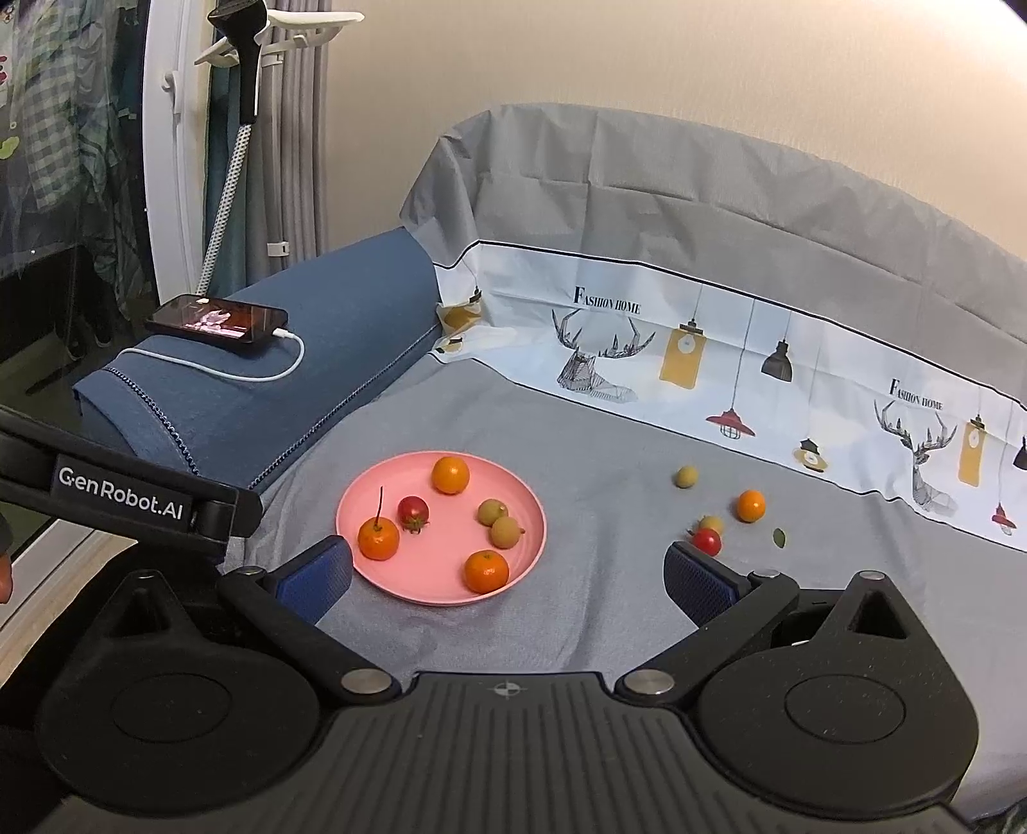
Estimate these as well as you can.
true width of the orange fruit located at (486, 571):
40 millimetres
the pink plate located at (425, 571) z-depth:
419 millimetres
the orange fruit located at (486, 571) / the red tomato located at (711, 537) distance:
240 millimetres
